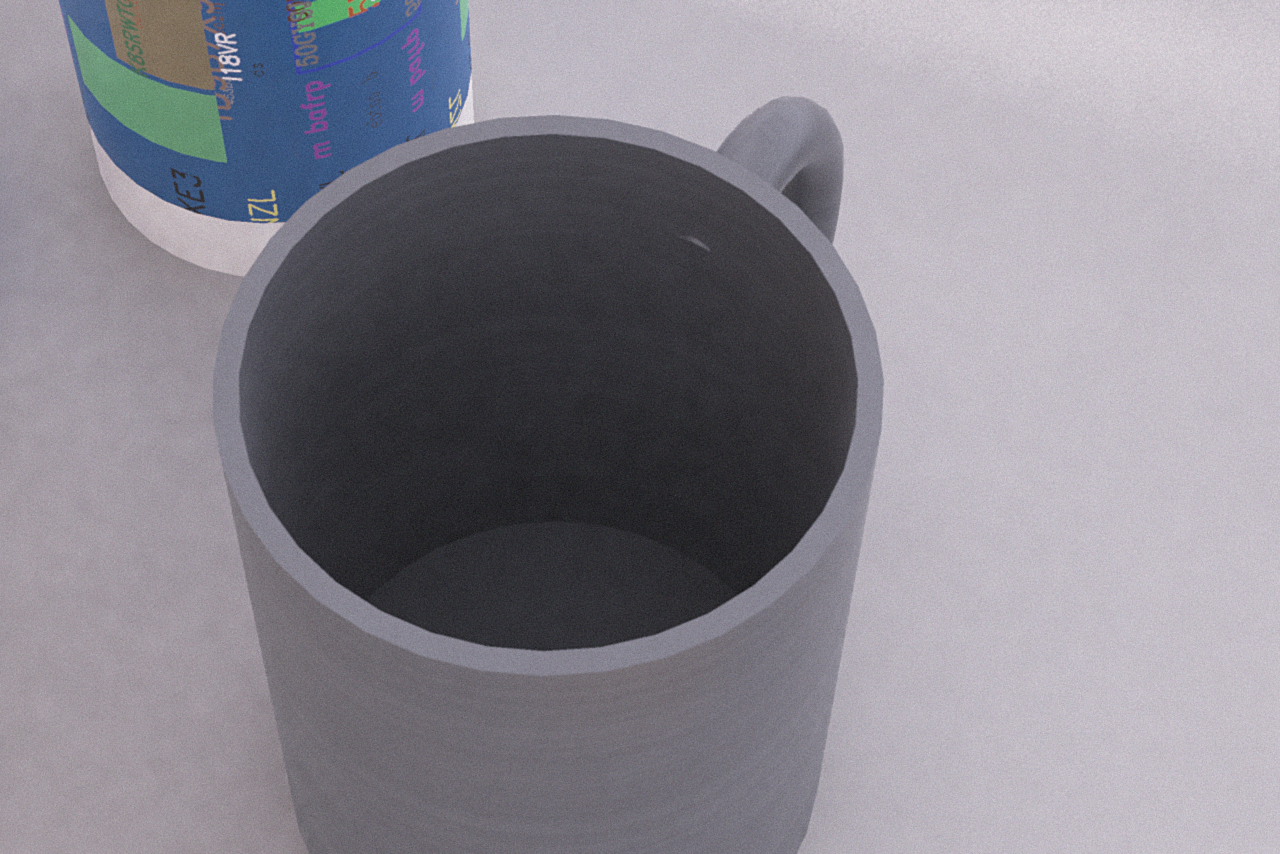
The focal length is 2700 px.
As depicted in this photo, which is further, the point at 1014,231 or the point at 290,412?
the point at 1014,231

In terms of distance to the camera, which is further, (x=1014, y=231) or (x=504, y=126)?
(x=1014, y=231)

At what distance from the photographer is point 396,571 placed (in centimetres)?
40.4

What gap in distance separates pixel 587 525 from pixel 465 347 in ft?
0.173

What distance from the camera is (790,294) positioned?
1.095ft

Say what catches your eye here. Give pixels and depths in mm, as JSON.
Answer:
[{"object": "mug", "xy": [556, 486], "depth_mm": 402}]

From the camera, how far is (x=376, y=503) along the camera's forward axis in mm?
385

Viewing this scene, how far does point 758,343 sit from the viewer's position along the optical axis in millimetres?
349

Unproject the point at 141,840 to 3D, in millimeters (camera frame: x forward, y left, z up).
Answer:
(385, 71, -59)

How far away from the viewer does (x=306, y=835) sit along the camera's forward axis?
0.378 metres

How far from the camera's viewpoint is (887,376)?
0.431 metres

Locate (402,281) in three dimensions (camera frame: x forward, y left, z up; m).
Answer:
(0.348, 0.031, 0.019)

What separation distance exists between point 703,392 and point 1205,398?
10.2 centimetres

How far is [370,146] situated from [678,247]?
89 mm

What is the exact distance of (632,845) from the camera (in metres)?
0.333

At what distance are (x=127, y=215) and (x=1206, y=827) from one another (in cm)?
19.7

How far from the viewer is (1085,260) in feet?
1.457

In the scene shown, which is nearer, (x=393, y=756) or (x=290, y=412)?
(x=393, y=756)
